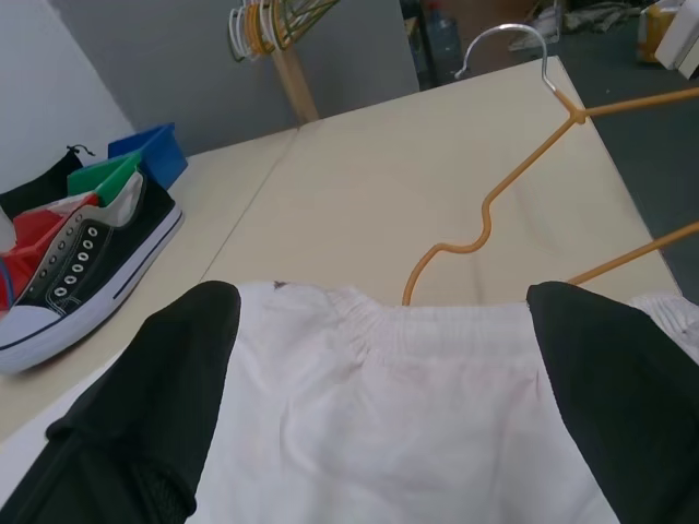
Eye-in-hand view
What's the depth to the surface at (86, 344)? -> The camera is 42.0 cm from the surface at (86, 344).
the camera and the surface at (79, 407) more than 10 cm apart? Return a boolean. -> false
What is the distance between the camera and the surface at (21, 182)? -> Approximately 67.9 cm.
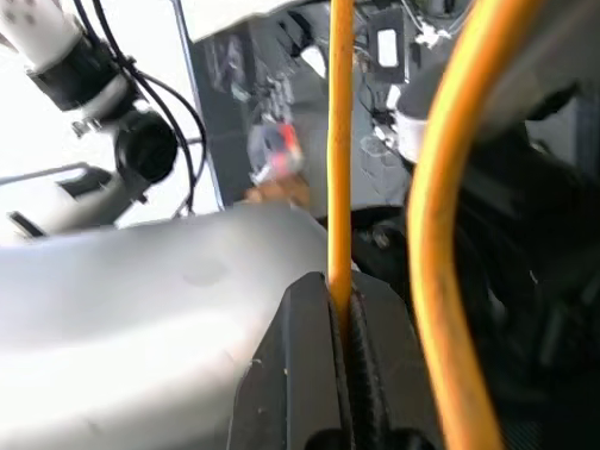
What's the depth to the surface at (352, 311)? -> The camera is 7.9 cm from the surface at (352, 311).
the camera and the surface at (166, 407) more than 34 cm apart? Return a boolean. -> false
What is the distance between the camera and the surface at (214, 231)? -> Approximately 23.9 cm.
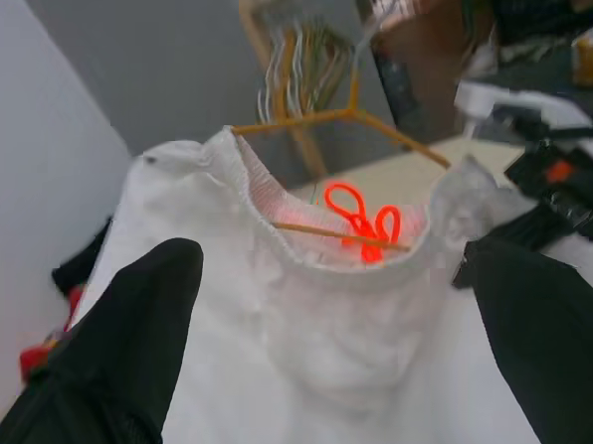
What's the depth to the surface at (103, 412)? -> The camera is 6.4 cm from the surface at (103, 412).
the camera and the surface at (68, 53) more than 100 cm apart? Return a boolean. -> false
What is the distance between the camera and the surface at (73, 100)? -> Approximately 80.1 cm.
